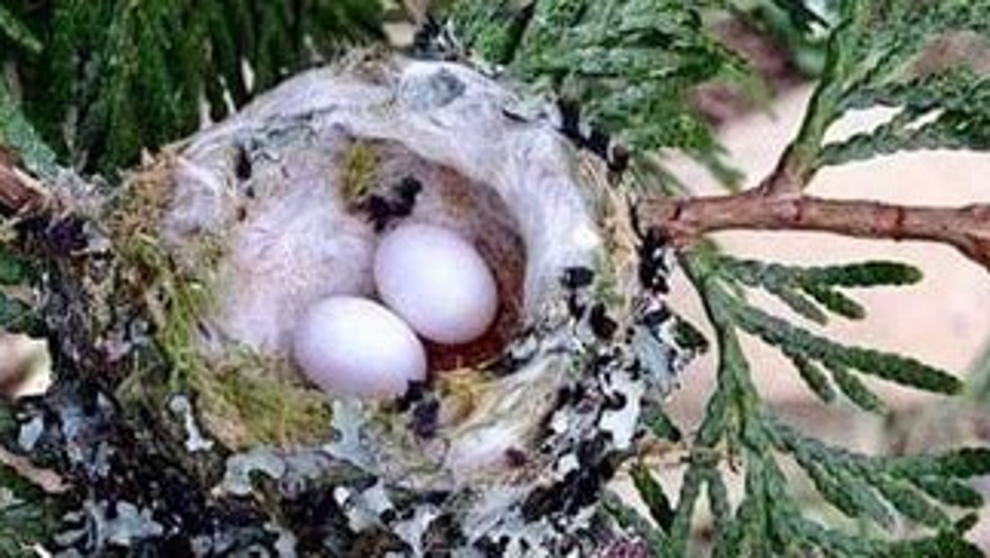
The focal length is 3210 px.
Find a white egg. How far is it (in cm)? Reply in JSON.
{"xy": [357, 347], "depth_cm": 25.6}
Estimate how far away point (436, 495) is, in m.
0.233
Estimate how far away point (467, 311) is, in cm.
26.4
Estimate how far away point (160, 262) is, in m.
0.238
